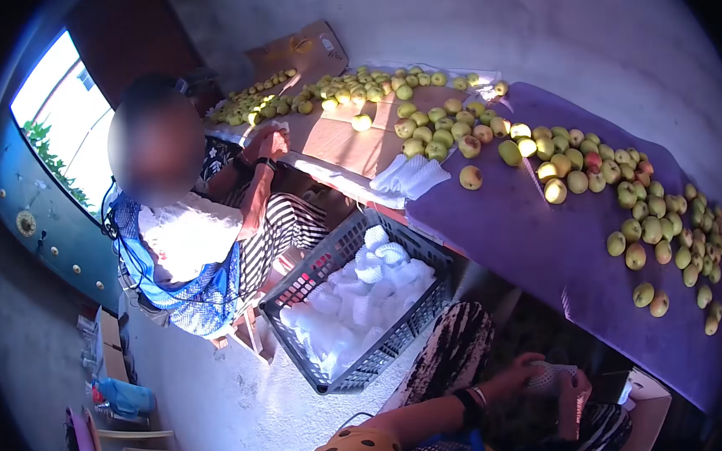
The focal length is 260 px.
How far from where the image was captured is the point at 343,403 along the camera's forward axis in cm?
73.8

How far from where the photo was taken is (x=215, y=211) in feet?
1.745

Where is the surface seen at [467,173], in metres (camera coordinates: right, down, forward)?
(0.237, -0.118, 0.538)

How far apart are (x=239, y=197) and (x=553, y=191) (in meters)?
0.951

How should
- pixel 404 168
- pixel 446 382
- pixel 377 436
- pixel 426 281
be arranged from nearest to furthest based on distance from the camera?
pixel 377 436, pixel 446 382, pixel 404 168, pixel 426 281

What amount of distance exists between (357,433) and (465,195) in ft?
1.714

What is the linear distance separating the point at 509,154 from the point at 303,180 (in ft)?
2.973

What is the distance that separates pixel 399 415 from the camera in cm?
28.8

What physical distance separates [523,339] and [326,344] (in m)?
0.574

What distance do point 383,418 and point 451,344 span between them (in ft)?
0.545

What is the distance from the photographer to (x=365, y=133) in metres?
0.826

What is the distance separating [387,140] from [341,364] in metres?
0.659

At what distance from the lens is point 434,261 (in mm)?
723

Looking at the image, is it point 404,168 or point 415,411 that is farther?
point 404,168

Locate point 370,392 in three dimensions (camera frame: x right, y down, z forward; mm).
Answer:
(29, 556, 736)

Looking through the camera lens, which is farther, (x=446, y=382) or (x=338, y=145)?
(x=338, y=145)

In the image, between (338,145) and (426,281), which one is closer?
(426,281)

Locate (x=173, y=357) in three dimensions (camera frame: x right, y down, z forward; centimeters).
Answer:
(-105.7, 70.3, 102.2)

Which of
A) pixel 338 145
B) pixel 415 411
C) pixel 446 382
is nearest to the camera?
pixel 415 411

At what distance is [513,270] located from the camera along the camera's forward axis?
17.17 inches

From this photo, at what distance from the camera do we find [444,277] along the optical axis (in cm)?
67.8

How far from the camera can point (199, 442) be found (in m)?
0.681

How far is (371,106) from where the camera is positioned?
93.4 centimetres
